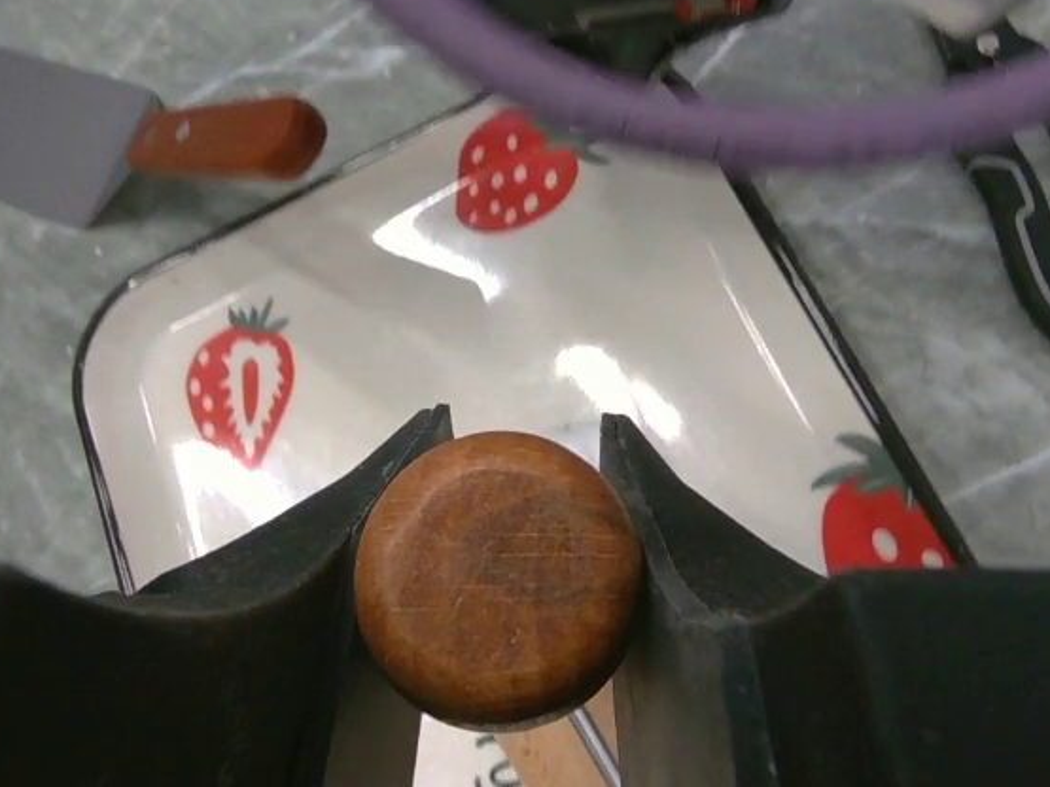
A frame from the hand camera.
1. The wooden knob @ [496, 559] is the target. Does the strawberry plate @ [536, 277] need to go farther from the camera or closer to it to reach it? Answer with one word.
Closer
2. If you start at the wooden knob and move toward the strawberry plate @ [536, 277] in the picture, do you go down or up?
Up
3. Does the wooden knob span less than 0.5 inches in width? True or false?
False
